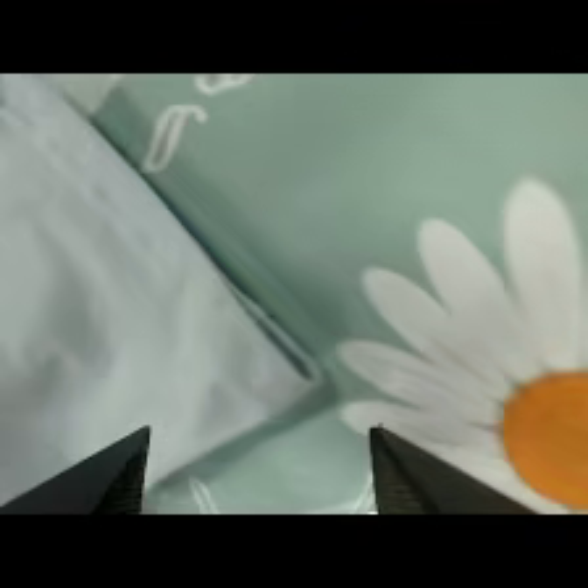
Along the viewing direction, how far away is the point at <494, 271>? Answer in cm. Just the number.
14.4
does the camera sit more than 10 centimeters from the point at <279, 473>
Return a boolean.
true
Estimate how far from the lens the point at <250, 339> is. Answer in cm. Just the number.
19.1
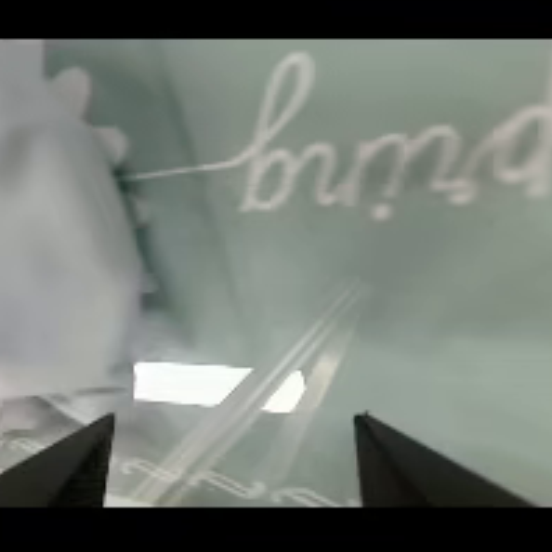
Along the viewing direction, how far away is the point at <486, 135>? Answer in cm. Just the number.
14.9
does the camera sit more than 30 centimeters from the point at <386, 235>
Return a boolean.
false
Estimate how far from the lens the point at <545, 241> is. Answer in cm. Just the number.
15.5
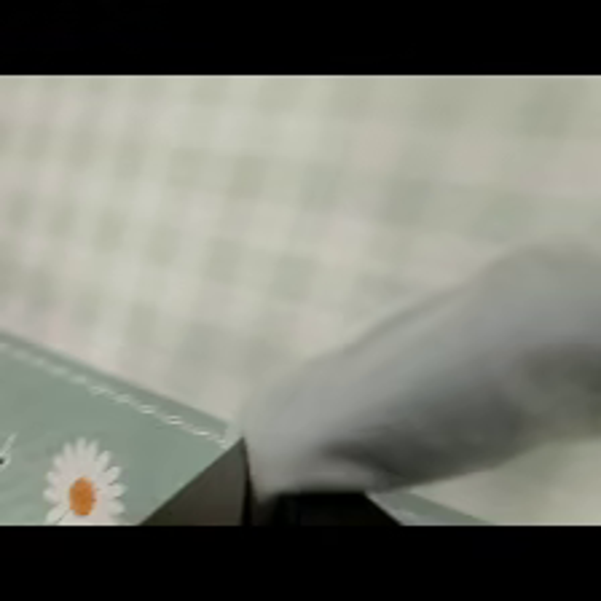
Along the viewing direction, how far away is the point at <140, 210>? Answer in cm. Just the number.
62.8
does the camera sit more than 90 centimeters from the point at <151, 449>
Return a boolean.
false
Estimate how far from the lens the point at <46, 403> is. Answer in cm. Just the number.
70.1
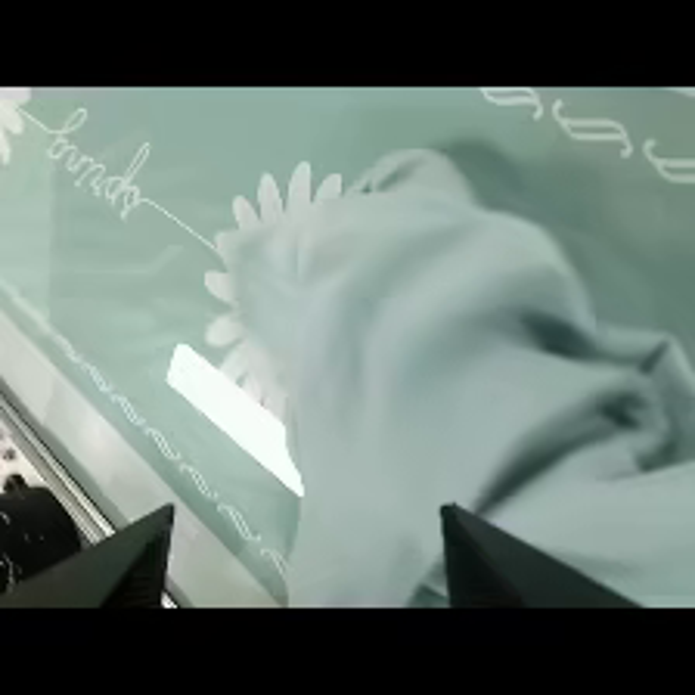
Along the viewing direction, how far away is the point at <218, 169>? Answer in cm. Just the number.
36.9
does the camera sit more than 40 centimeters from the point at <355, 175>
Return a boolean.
false
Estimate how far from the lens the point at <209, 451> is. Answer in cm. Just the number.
39.8
